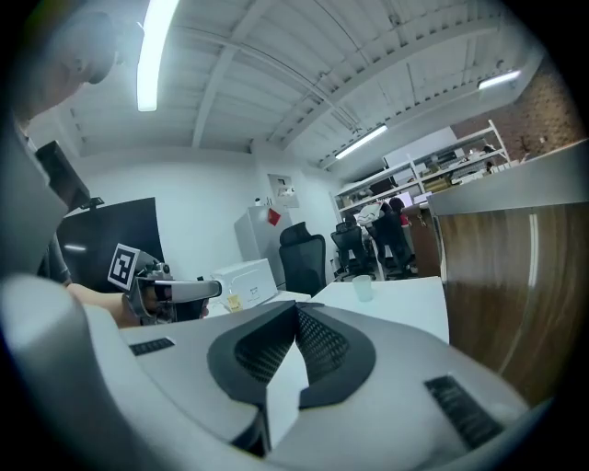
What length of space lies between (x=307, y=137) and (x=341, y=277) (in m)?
2.892

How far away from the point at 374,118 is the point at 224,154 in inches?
114.38

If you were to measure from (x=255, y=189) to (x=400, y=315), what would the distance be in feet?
7.195

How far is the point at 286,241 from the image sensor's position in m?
1.312

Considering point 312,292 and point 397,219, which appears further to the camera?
point 397,219

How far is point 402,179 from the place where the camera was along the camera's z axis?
10.331ft

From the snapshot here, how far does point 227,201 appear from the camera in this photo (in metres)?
1.762

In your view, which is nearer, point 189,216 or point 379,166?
point 189,216

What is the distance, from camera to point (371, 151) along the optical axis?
3035 millimetres

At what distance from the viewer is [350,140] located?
9.133 ft

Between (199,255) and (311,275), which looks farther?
(199,255)

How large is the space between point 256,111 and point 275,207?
1479 mm

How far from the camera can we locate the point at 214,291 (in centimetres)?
19.6

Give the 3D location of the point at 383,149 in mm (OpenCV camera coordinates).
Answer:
(2214, -2114, 2831)

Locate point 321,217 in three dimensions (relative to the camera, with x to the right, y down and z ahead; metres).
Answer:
(0.577, -0.345, 3.012)

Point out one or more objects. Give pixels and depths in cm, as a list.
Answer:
- pale cup (363, 287): 51.1 cm

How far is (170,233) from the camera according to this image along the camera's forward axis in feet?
4.108

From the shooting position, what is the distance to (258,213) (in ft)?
4.539
